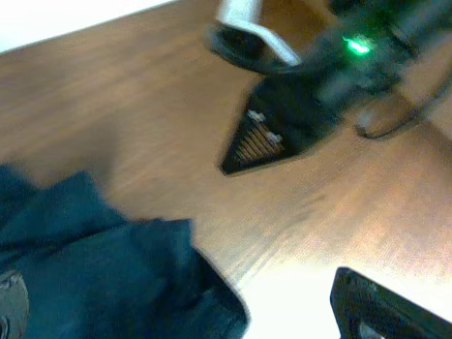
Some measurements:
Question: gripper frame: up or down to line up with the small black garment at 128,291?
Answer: down

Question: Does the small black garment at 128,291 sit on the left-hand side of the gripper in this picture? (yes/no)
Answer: yes

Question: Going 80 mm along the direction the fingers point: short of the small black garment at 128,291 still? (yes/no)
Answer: yes

